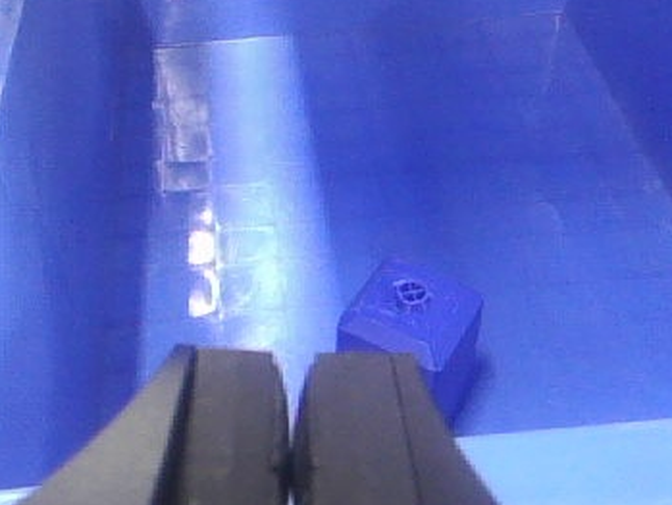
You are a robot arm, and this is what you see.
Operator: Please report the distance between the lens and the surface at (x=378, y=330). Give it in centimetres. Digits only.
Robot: 38.1
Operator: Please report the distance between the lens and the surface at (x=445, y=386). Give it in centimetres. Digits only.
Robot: 38.7
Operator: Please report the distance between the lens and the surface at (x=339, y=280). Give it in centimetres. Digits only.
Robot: 48.6
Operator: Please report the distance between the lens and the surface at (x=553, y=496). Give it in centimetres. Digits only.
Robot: 22.3
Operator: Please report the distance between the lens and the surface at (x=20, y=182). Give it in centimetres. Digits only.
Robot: 34.4
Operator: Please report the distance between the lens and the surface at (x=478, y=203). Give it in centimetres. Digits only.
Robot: 52.8
